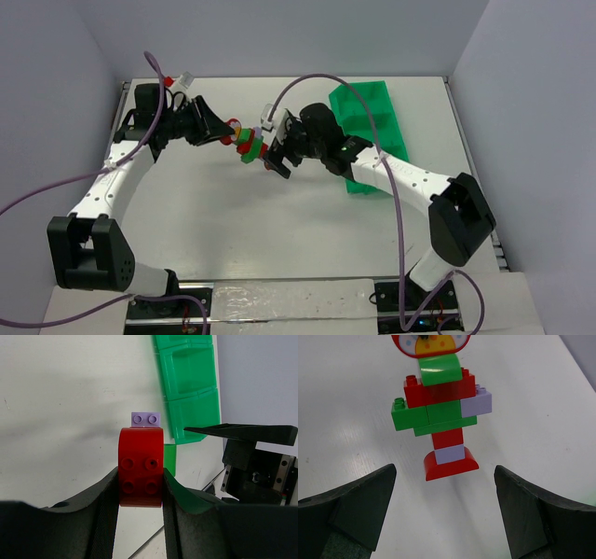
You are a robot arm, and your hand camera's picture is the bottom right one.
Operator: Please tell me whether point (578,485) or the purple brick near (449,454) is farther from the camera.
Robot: It would be point (578,485).
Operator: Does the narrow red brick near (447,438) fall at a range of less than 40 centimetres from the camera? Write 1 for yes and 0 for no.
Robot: 1
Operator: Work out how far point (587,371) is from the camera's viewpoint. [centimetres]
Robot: Looks like 43.0 centimetres.
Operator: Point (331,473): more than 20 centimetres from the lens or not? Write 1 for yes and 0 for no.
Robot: 1
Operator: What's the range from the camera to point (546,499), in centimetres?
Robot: Depth: 7.7 centimetres.
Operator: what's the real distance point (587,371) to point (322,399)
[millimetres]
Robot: The distance is about 581 millimetres.
